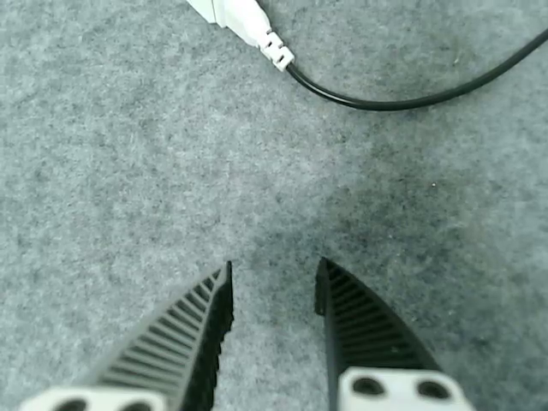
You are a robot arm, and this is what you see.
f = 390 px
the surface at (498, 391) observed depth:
0.140 m.
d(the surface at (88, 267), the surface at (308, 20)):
0.123 m.
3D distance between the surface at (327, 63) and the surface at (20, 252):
0.136 m.
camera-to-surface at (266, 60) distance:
0.142 m.
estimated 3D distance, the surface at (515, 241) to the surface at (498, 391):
0.054 m.
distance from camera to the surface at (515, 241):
0.137 m.
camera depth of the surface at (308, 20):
0.139 m.
